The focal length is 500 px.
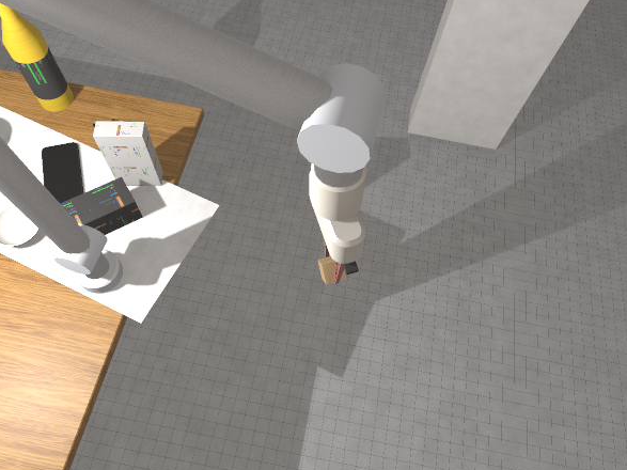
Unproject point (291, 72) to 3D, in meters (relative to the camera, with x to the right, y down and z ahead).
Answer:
(-0.018, -0.134, 0.414)

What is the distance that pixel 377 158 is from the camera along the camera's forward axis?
2.064 m

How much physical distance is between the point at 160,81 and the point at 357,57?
89.0 cm

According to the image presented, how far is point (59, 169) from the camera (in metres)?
1.119

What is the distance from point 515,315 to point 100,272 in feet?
4.628

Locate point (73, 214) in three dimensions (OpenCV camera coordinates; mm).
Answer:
(-478, -42, 1005)

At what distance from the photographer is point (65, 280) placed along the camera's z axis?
101.2 centimetres

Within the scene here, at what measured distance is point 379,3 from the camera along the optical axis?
8.199ft

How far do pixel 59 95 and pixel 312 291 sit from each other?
0.994m

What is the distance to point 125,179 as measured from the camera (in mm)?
1099

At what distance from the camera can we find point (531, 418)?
162.5 centimetres

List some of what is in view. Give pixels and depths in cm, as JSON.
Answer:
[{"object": "block", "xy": [328, 270], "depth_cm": 69.8}, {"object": "box", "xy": [105, 207], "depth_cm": 101.6}, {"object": "phone", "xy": [62, 171], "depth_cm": 111.7}, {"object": "bowl", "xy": [12, 228], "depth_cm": 105.3}]

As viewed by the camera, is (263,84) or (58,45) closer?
(263,84)

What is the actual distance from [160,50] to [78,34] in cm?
6.7

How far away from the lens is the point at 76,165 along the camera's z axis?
1.127m

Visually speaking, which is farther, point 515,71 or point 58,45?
point 58,45

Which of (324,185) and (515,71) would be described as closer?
(324,185)

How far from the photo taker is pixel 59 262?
2.954 feet
